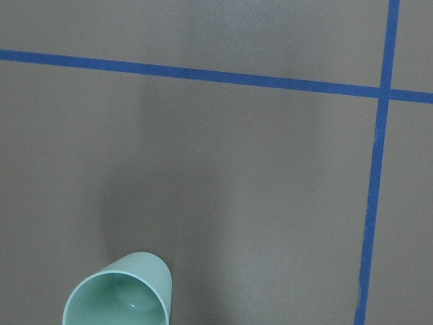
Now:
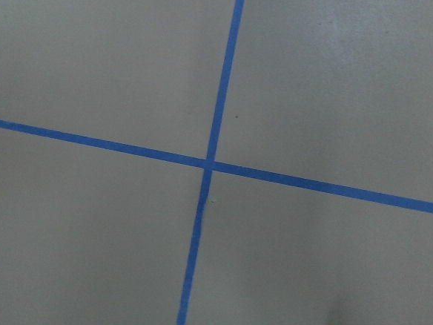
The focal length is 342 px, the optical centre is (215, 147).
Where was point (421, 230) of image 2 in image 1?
[189, 97]
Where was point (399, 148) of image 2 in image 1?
[164, 17]
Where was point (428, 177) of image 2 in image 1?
[192, 44]
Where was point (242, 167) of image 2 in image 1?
[5, 50]
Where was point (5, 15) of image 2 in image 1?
out of view
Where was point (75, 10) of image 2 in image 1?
out of view
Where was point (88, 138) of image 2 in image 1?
out of view
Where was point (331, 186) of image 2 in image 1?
[100, 62]
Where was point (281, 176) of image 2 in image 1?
[48, 56]
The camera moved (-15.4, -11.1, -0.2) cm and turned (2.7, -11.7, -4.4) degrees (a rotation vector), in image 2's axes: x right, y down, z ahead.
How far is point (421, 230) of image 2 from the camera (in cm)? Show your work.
Same point in image 1: (189, 97)
Lens distortion: small
Without the rotation = (189, 97) rotated by (-2.7, 11.7, 4.4) degrees = (262, 114)
Disparity in x = 262 − 421 = -159 px
Pixels from centre = 262 − 215 = 47 px
Depth = (focal length × move right − pixels from centre × move ahead) ÷ disparity = (342 × (-15.4) − 47 × (-0.2)) ÷ (-159) = (-5266.8 − (-9.4)) ÷ (-159) = -5257.4 ÷ (-159) = 33.1 cm
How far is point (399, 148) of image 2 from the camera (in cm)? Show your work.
Same point in image 1: (164, 17)
Lens distortion: small
Without the rotation = (164, 17) rotated by (-2.7, 11.7, 4.4) degrees = (244, 35)
Disparity in x = 244 − 399 = -155 px
Pixels from centre = 244 − 215 = 29 px
Depth = (focal length × move right − pixels from centre × move ahead) ÷ disparity = (342 × (-15.4) − 29 × (-0.2)) ÷ (-155) = (-5266.8 − (-5.8)) ÷ (-155) = -5261 ÷ (-155) = 33.9 cm
